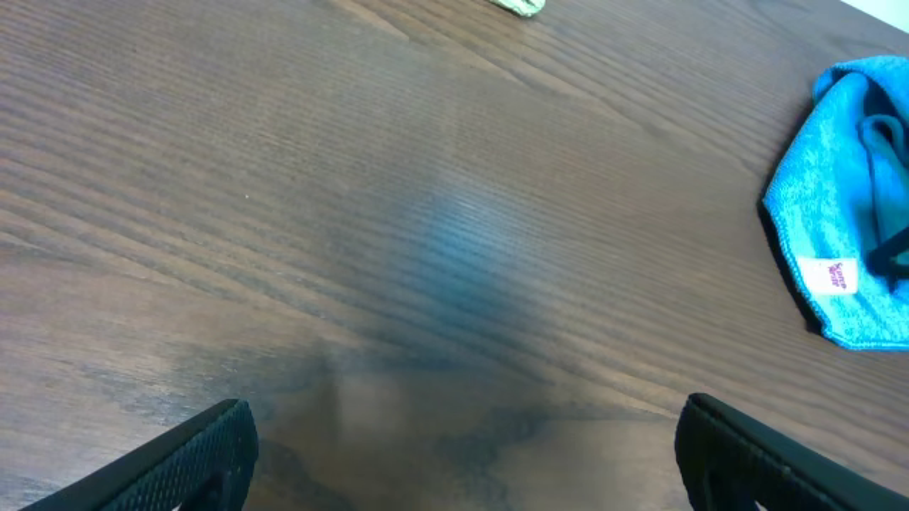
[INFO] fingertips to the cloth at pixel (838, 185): 32.2 centimeters
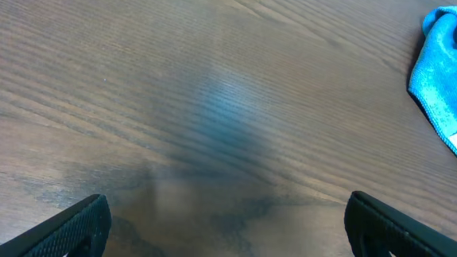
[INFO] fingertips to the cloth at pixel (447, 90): 32.8 centimeters
